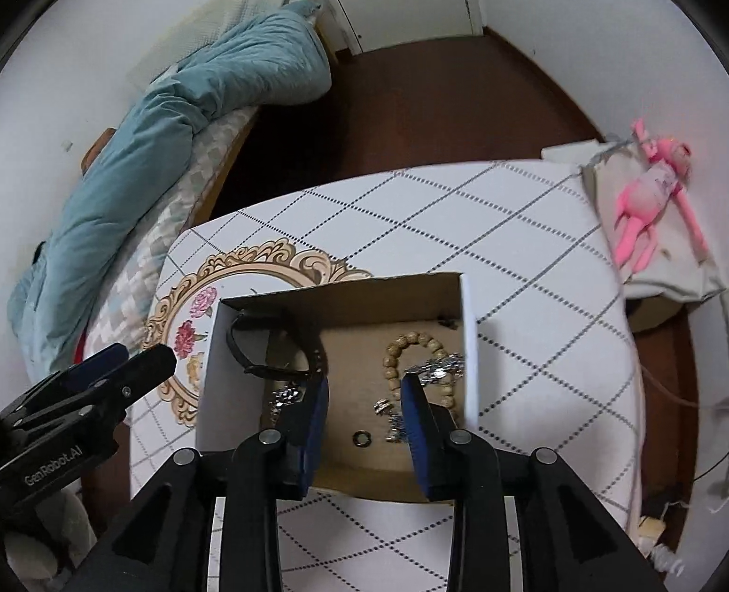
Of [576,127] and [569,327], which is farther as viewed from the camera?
[576,127]

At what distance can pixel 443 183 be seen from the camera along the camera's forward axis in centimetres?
26.3

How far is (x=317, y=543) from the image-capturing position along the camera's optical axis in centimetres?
16.9

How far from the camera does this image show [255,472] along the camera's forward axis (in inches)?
2.41

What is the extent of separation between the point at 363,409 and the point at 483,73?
153.8cm

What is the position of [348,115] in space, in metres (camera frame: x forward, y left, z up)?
(1.134, 0.070, 0.822)

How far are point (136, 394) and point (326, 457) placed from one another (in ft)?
0.484

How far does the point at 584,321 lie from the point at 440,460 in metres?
0.180

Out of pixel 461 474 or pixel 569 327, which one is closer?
pixel 461 474

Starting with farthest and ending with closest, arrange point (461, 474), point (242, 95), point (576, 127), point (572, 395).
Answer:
point (576, 127), point (242, 95), point (572, 395), point (461, 474)

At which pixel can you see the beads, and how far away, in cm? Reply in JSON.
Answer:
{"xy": [415, 350], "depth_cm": 20.8}

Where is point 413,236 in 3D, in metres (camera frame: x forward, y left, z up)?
(0.250, -0.043, 0.053)

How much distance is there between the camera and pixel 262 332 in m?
0.245

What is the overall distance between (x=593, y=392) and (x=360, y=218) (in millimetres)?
255

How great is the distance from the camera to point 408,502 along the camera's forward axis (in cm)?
11.0

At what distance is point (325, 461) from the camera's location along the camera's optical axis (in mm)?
196

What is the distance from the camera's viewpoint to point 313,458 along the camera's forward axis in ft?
0.264

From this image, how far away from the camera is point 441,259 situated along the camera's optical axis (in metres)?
0.232
